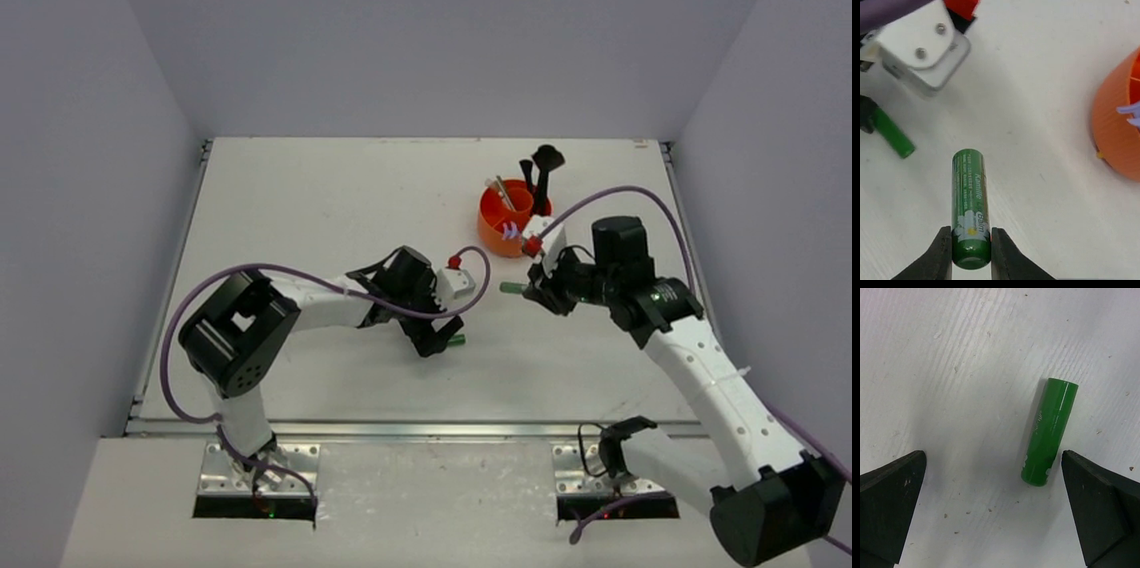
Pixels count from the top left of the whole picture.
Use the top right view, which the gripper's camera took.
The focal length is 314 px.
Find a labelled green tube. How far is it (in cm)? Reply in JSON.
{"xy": [971, 196], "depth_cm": 14.7}
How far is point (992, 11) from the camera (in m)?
0.365
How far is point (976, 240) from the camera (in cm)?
13.4
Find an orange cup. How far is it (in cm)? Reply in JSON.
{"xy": [1130, 137], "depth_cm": 28.2}
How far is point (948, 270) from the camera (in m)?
0.091
